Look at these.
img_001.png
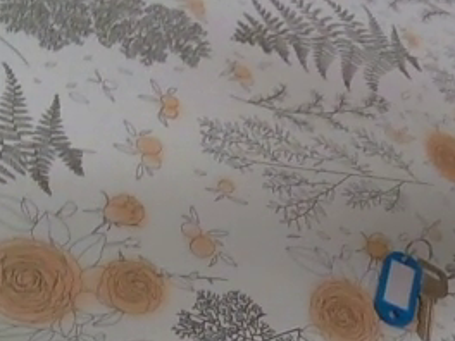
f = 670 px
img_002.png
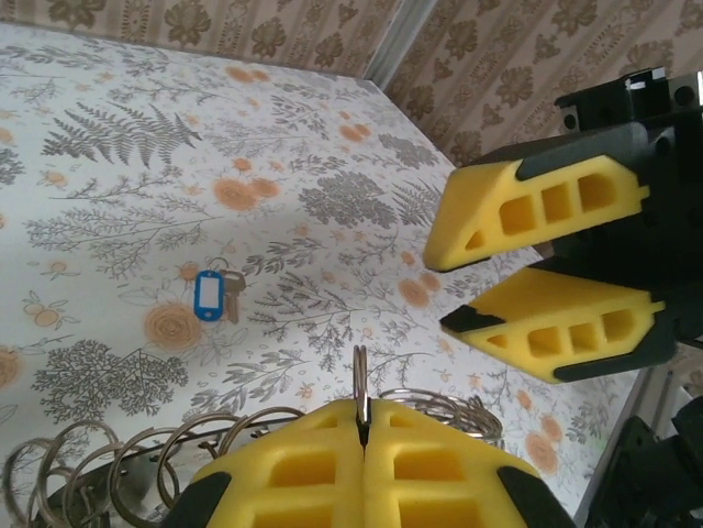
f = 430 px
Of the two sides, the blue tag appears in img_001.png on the right.
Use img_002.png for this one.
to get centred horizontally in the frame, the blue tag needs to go right.
